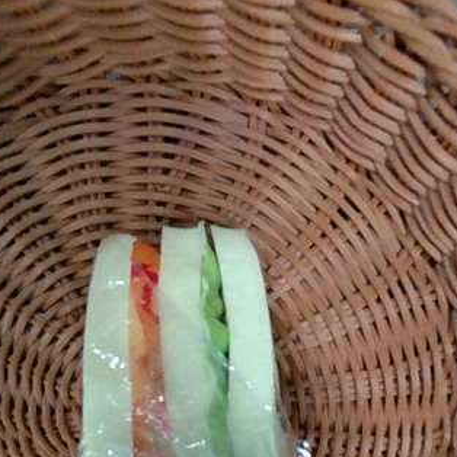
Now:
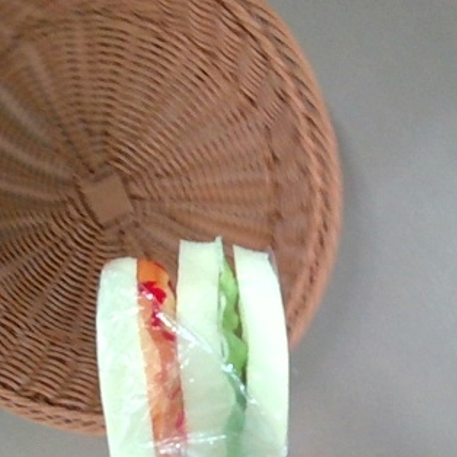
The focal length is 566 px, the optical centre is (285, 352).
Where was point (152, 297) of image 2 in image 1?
moved
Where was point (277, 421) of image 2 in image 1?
moved
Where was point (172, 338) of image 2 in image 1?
moved
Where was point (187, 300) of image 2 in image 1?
moved
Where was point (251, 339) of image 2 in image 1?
moved
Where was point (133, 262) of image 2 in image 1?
moved
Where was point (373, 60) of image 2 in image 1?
out of view
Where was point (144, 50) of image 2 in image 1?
[247, 157]
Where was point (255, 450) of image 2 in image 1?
moved
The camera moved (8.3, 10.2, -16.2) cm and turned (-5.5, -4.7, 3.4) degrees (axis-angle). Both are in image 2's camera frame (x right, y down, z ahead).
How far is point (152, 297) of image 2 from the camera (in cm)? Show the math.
Same point in image 1: it moved, so can't triangulate
Depth ≈ 14.1 cm
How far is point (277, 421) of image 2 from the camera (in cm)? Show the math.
Same point in image 1: it moved, so can't triangulate
Depth ≈ 14.0 cm
